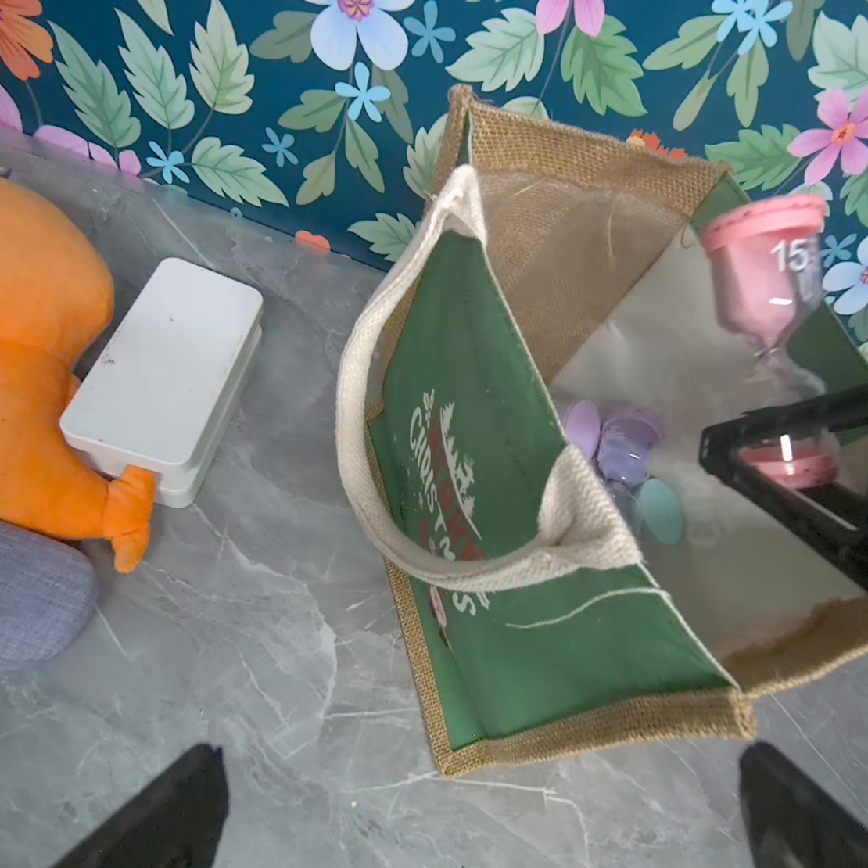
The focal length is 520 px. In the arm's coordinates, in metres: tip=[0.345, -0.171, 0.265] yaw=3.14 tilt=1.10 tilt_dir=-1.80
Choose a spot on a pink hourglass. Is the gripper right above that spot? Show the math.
Pink hourglass: at (769, 276)
Going straight down, the gripper lands at: (309, 817)
Offset right in the picture ≈ 0.111 m
Offset up in the picture ≈ 0.162 m
Picture right, in the arm's axes = (cos(yaw), sin(yaw)) = (cos(3.14), sin(3.14)) = (-1.000, 0.002)
Picture up, in the arm's axes = (-sin(yaw), cos(yaw)) = (-0.002, -1.000)
Move = offset right × picture right + offset up × picture up = 0.111 × (-1.000, 0.002) + 0.162 × (-0.002, -1.000) = (-0.111, -0.162) m
Target = tip + move = (0.345, -0.171) + (-0.111, -0.162) = (0.234, -0.333) m
Distance to move = √((-0.111)² + (-0.162)²) = 0.196 m
Lined up (within 0.02 m)? 0.196 ≥ 0.02, so no
